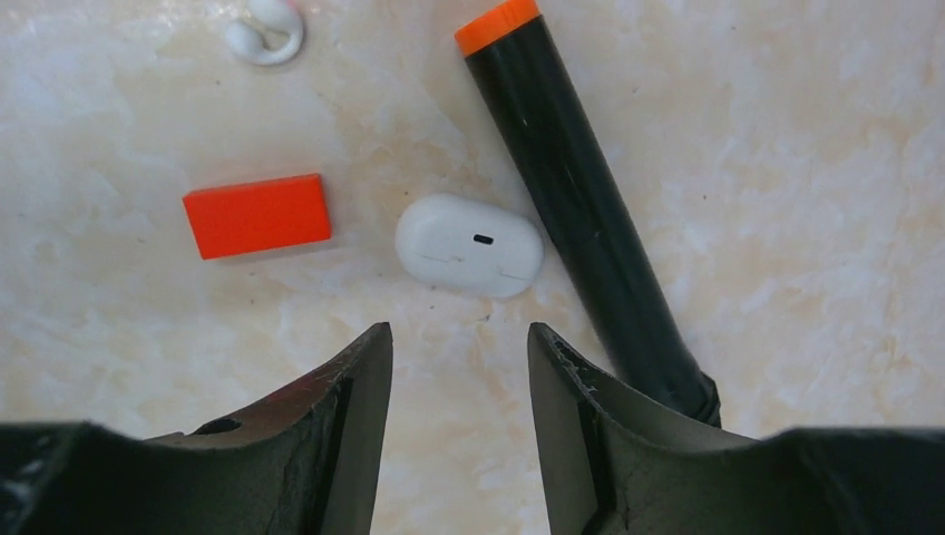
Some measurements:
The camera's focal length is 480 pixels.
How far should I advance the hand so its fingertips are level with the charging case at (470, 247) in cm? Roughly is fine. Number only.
6
